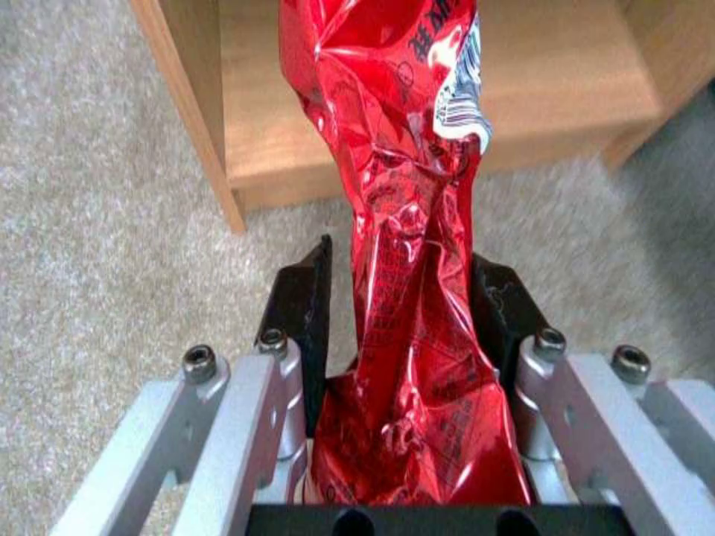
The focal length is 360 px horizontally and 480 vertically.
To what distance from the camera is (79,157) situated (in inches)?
13.52

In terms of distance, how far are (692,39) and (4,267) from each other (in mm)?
585

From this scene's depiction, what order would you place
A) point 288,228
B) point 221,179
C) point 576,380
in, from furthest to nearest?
1. point 288,228
2. point 221,179
3. point 576,380

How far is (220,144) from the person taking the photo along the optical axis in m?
0.27

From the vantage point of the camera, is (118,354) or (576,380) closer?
(576,380)

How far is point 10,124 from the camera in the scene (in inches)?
13.33

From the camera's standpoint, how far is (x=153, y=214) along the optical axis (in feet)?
1.11

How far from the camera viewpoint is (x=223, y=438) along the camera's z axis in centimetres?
6.2

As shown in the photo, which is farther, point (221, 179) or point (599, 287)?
point (599, 287)

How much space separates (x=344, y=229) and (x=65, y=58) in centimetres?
31.1

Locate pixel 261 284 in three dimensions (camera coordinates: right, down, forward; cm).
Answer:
(-8.9, 1.1, 33.2)

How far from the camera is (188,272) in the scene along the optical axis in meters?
0.33

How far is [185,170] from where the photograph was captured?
13.88 inches

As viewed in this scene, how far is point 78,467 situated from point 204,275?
0.15 metres

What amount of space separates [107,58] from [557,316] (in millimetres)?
491

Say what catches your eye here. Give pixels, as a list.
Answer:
- red wrapper (405, 224)

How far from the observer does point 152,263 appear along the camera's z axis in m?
0.33

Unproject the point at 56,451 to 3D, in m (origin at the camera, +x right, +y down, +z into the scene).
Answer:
(-0.242, 0.110, 0.289)
